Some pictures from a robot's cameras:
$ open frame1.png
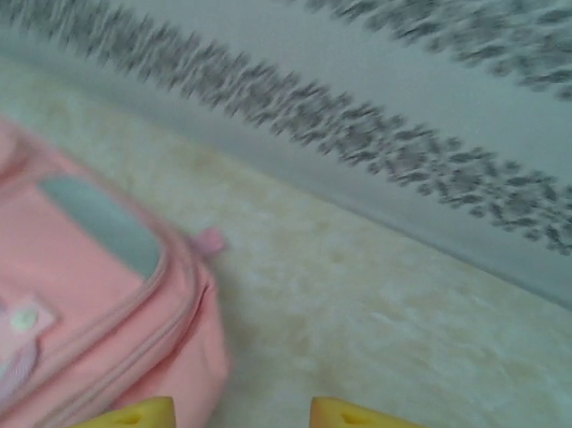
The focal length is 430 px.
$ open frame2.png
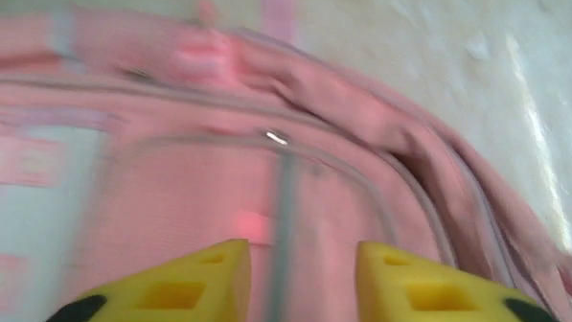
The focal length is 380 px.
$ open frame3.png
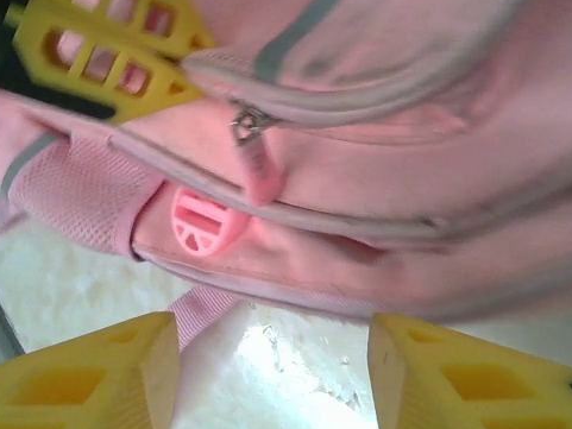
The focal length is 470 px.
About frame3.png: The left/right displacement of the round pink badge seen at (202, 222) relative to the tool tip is 3 centimetres to the left.
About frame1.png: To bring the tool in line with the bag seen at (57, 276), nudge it left.
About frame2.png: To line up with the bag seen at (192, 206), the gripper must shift left.
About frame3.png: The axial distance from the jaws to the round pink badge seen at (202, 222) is 8 centimetres.
